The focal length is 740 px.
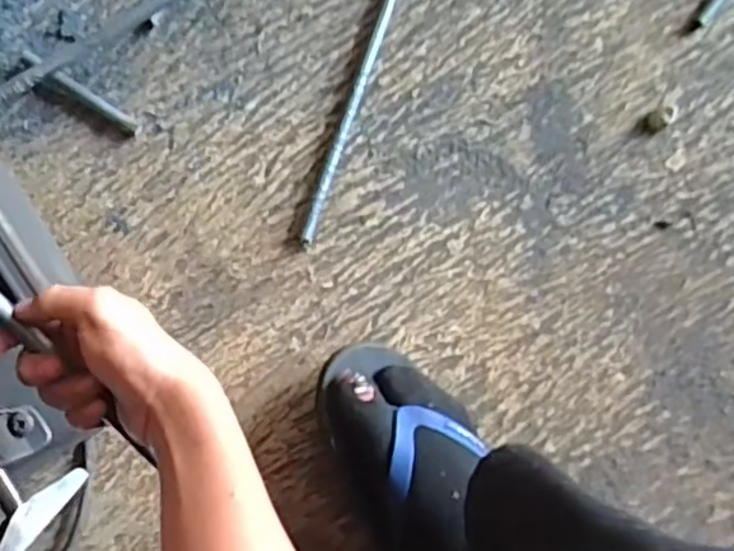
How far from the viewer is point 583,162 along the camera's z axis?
2.113 ft

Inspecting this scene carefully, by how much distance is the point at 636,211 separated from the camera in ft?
2.116

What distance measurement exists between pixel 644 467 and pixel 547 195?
235mm

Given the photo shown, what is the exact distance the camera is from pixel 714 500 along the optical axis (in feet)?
2.047

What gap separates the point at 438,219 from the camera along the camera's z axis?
0.629m

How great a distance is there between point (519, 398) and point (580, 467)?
7.4 cm

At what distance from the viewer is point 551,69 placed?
649 mm

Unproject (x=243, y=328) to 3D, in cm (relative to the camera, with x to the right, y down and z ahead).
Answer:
(-10.3, 4.5, 60.1)

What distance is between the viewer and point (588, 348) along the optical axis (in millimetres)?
629

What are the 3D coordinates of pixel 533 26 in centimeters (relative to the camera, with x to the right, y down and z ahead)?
(13.6, -20.7, 65.1)

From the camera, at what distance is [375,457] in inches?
21.24

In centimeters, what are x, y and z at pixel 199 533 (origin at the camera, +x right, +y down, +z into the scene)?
(-7.7, 11.8, 32.9)

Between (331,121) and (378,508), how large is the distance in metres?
0.312

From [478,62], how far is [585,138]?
109 millimetres

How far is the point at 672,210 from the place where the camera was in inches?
25.46

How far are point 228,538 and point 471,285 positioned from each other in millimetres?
355

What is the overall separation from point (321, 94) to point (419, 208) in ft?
0.409

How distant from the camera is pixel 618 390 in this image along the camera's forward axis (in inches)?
24.66
